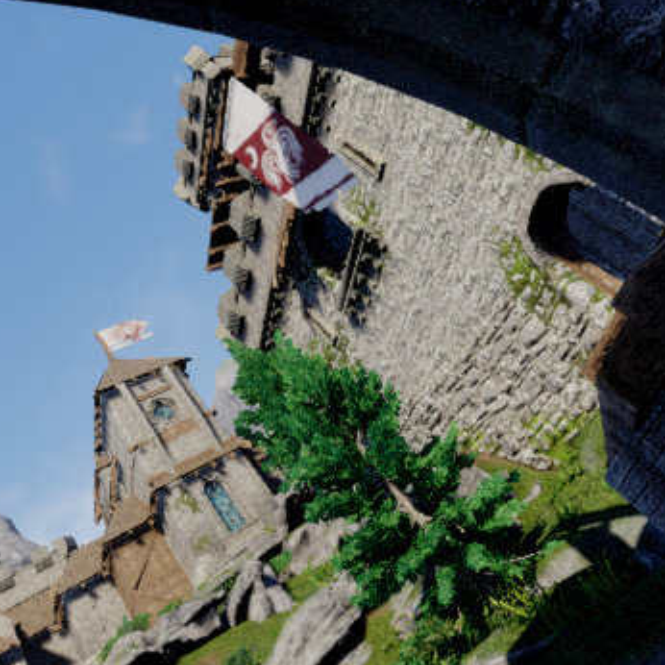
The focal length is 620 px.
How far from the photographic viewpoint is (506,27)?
93.6 inches

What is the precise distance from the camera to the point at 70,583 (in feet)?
140

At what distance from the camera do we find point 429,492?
43.4 ft

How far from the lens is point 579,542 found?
39.4 feet

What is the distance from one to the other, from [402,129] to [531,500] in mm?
11943

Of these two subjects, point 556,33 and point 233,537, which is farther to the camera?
point 233,537

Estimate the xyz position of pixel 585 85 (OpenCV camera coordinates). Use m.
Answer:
(0.98, -0.96, 2.22)

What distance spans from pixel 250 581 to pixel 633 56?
31.0 meters

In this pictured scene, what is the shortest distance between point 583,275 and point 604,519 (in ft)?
25.0

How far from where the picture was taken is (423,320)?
22.4 m

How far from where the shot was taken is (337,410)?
15.4 metres

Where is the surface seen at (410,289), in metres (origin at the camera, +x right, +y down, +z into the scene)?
(2.87, -1.75, 22.40)

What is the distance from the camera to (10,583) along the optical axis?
56.4 m

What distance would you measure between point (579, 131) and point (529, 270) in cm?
1666

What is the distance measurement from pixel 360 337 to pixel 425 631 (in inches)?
581

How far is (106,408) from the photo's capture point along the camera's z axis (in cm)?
4614

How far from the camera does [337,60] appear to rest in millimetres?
2814

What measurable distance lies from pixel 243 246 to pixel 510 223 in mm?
15557

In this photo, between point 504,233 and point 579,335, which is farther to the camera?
point 504,233

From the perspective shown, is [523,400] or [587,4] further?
[523,400]

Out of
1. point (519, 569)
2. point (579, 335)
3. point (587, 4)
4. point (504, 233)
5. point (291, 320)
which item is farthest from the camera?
point (291, 320)

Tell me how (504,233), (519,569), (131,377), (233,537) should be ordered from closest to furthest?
(519,569)
(504,233)
(233,537)
(131,377)

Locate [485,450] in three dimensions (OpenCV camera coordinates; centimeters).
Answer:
(501, 361, 2086)
